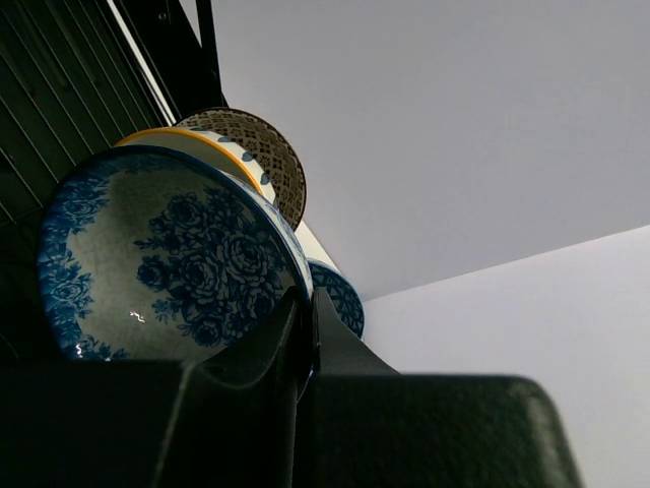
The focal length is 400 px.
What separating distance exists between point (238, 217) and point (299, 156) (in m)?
0.512

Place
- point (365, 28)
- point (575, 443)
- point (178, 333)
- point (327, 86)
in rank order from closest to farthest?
point (178, 333)
point (365, 28)
point (327, 86)
point (575, 443)

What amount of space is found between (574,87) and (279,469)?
69.5cm

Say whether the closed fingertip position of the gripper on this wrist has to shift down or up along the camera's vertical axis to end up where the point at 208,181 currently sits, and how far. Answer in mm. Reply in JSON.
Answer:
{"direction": "up", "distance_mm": 43}

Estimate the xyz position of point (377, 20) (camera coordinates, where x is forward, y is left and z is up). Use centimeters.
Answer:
(49.3, -6.7, 28.2)

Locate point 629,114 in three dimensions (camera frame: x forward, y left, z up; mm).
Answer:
(631, -491, 212)

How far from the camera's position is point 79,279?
0.168 m

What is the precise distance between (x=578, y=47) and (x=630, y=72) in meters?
0.106

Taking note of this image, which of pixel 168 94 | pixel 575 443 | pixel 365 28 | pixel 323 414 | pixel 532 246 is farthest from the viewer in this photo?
pixel 532 246

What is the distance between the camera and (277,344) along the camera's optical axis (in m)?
0.089

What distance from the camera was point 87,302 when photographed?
0.556ft

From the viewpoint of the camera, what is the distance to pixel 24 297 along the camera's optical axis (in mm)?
208

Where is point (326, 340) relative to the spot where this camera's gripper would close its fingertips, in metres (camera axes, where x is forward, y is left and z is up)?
(-0.058, -0.007, -0.004)

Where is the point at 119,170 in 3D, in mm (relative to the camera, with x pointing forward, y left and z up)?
(151, 78, 29)

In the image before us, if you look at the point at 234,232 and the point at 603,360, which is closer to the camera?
the point at 234,232

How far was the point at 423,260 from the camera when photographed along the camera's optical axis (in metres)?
0.922

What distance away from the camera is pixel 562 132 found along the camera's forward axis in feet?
2.134

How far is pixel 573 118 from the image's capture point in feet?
2.066

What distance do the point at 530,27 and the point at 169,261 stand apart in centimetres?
55.8

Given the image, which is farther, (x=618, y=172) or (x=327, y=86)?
(x=618, y=172)

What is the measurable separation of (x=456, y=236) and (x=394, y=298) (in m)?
0.257

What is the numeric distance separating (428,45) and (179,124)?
0.385 meters

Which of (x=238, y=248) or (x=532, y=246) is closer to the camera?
(x=238, y=248)

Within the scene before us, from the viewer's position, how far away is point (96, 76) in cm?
30.1

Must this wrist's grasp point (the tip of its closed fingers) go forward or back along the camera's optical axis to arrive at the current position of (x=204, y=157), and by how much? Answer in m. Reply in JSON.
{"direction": "forward", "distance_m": 0.059}

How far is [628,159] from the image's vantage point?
709 millimetres

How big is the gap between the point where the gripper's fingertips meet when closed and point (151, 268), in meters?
0.077
